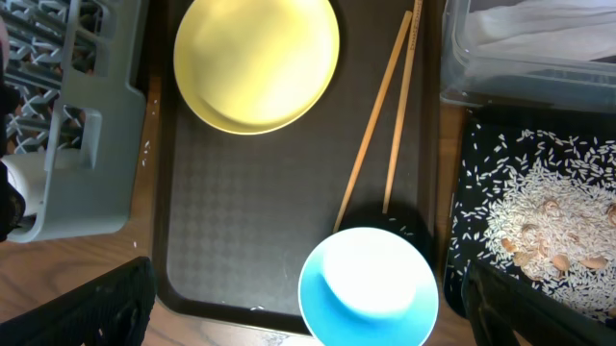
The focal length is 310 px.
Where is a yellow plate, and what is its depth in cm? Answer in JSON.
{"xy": [255, 54], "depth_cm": 34.8}
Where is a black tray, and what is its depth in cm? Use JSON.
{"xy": [251, 188], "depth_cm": 34.4}
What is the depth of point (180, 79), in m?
0.348
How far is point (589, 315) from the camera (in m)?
0.278
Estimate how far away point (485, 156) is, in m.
0.301
